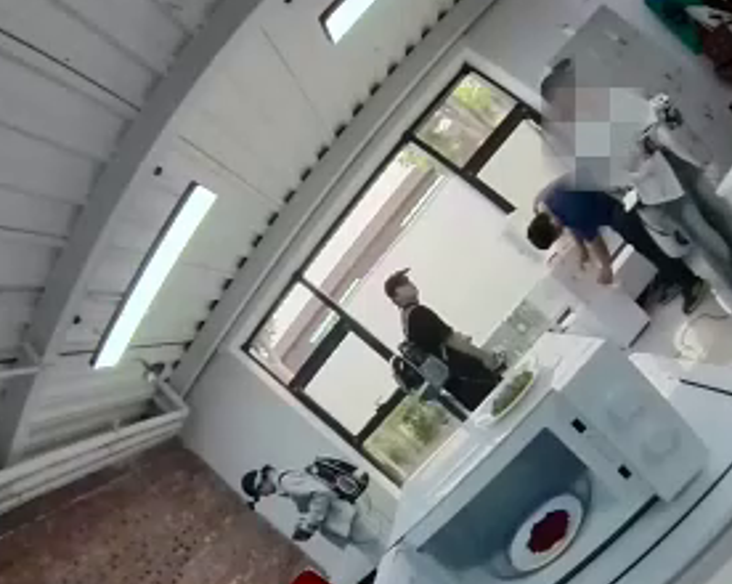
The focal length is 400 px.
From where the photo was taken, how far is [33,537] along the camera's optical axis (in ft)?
5.998

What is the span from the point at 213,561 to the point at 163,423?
138.2 cm

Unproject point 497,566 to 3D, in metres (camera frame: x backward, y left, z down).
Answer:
(-0.599, -0.251, 0.484)

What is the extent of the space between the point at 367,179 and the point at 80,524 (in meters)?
3.840

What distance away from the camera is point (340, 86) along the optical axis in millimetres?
3178

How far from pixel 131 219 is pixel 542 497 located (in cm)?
247.2

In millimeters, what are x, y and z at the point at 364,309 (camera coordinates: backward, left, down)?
(-3939, 12, 162)

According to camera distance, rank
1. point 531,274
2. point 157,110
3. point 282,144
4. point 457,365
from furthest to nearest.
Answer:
point 531,274 → point 282,144 → point 457,365 → point 157,110

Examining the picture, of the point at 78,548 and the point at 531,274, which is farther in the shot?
the point at 531,274

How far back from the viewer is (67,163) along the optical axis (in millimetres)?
1642

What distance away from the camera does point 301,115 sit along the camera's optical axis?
3.025m

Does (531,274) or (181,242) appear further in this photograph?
(531,274)

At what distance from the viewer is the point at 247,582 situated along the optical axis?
8.841 ft

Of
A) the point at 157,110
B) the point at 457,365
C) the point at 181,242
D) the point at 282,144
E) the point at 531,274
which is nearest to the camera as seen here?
the point at 157,110

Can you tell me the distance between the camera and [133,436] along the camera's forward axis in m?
3.015

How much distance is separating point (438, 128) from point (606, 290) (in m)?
2.146

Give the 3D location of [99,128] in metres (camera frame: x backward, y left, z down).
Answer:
(-1.694, 1.206, -0.826)

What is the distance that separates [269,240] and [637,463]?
3.569 meters

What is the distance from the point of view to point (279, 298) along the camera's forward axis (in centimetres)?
403.3

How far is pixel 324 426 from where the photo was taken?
3.727 m

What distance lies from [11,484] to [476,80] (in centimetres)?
505.7

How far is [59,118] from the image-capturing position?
148.6cm

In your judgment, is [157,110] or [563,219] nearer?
[157,110]
